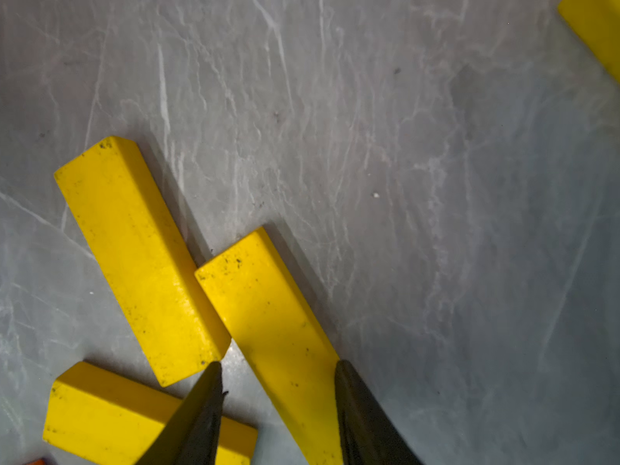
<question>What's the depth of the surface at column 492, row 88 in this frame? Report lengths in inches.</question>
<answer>Maybe 4.0 in.</answer>
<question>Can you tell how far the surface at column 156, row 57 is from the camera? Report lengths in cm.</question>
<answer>That's 9.7 cm.</answer>
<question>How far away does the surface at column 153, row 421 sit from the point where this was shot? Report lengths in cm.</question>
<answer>Maybe 10.4 cm.</answer>
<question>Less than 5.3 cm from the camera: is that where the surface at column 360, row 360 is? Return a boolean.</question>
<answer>false</answer>
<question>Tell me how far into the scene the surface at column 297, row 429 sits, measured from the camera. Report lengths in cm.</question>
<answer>I'd estimate 10.4 cm.</answer>
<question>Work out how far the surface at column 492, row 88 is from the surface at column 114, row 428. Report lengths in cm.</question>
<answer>About 19.7 cm.</answer>
